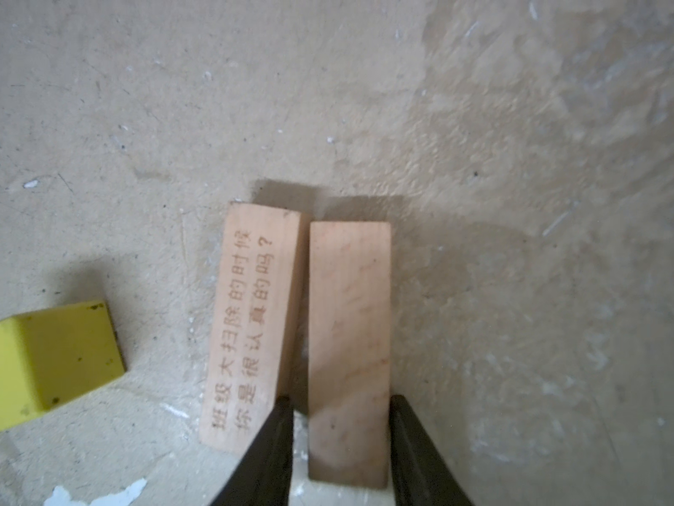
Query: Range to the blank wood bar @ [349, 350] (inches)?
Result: 3.3
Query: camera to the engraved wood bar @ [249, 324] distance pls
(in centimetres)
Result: 9.1
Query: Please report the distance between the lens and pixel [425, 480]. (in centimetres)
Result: 6.1
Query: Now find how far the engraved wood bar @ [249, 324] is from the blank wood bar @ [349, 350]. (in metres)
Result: 0.033
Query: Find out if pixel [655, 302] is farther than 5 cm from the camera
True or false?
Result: true
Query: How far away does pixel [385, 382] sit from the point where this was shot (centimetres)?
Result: 8.3
